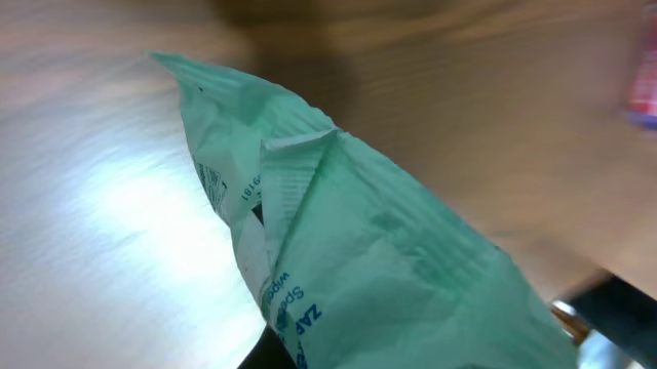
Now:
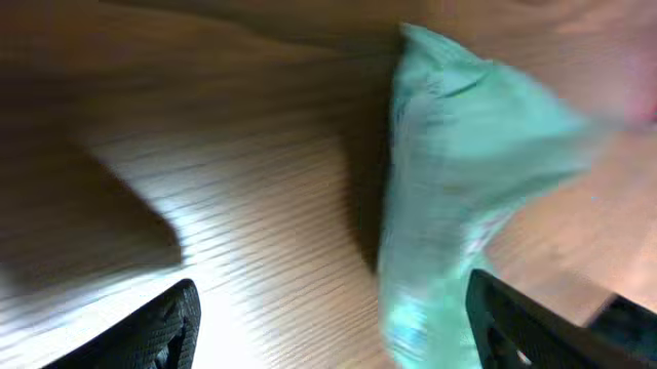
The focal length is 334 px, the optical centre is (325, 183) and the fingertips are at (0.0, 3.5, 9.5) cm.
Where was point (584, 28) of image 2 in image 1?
[486, 31]
